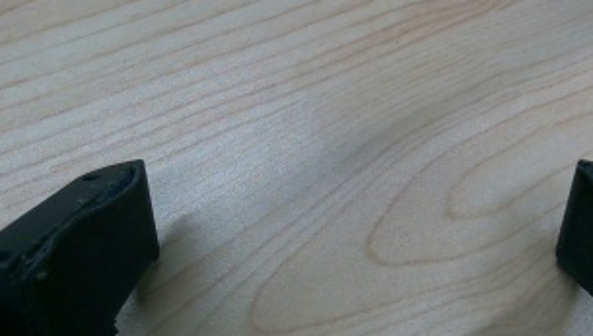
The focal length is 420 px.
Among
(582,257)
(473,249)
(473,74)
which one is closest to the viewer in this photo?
(582,257)

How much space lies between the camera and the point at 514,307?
9.0 centimetres

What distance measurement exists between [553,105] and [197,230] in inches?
3.96

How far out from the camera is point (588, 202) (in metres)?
0.074

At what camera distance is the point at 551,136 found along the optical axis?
10.8 cm

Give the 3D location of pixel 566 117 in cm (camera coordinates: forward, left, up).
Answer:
(11.0, -7.4, 1.4)

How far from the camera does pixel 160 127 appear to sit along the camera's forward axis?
11.5 centimetres

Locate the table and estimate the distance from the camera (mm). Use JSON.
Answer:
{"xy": [325, 101], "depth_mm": 116}

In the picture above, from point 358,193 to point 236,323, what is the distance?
4.2cm

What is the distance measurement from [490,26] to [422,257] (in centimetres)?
7.6

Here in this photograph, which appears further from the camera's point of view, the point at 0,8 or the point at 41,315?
the point at 0,8

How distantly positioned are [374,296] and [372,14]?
83mm

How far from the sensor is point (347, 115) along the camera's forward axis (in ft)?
0.375

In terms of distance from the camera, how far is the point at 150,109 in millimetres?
117

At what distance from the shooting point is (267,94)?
0.387ft

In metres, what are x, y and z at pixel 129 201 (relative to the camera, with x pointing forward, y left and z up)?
(0.075, 0.029, -0.006)

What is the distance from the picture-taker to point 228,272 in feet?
0.321

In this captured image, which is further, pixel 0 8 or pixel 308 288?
pixel 0 8
